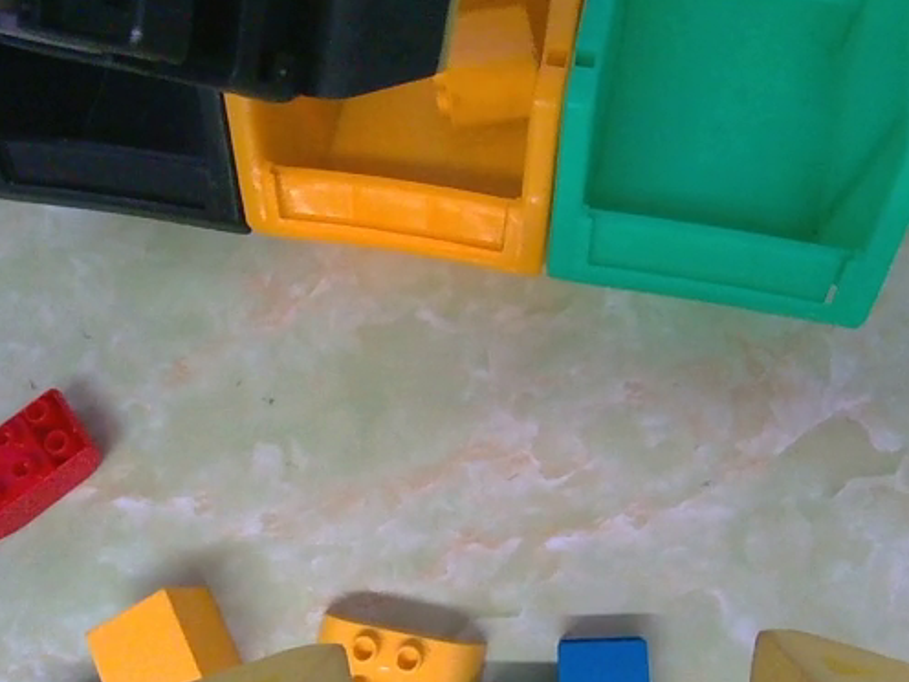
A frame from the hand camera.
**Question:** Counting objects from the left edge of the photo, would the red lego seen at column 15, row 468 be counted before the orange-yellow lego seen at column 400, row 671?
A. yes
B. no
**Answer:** A

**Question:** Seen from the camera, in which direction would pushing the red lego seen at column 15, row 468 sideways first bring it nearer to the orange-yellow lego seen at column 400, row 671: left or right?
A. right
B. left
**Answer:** A

